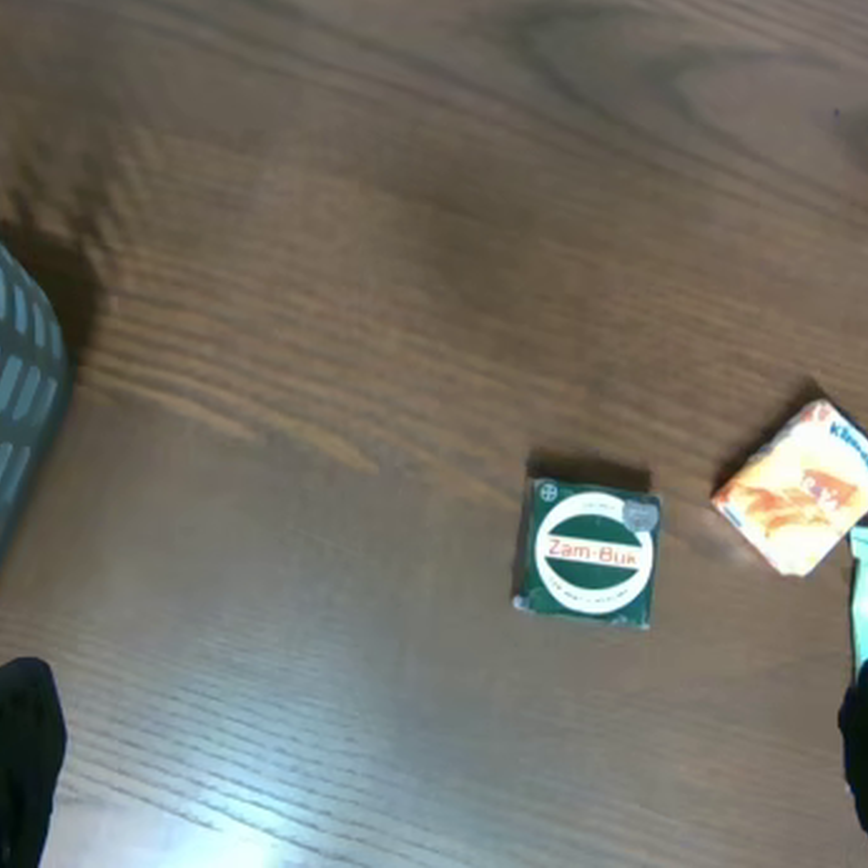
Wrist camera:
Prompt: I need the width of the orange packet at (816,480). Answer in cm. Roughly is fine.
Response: 8 cm

